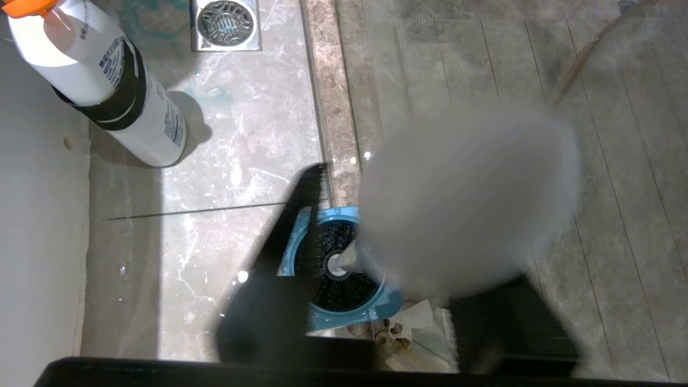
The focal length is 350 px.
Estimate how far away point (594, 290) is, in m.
0.507
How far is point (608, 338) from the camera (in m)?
0.492
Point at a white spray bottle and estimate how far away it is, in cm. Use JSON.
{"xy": [107, 91], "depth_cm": 28.6}
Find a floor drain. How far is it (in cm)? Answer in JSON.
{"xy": [226, 21], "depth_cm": 52.0}
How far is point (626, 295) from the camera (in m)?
0.513
